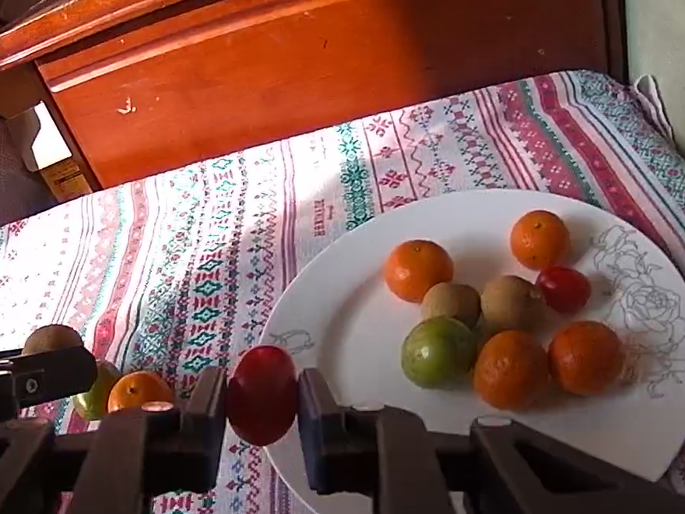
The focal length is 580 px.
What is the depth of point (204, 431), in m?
0.099
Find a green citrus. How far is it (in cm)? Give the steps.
Position in the image: (437, 353)
Endpoints: (439, 316), (439, 389)
Apparent size = 389 - 316 = 73 px
Physical size ≈ 3.0 cm
Depth = focal length × physical size / apparent size = 580 × 3.0 / 73 = 23.8 cm
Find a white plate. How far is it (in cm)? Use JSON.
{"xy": [329, 289], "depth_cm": 29.7}
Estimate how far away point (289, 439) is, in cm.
23.1
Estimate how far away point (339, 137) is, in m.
0.411
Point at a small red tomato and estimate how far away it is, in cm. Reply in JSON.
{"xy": [261, 403], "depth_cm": 13.1}
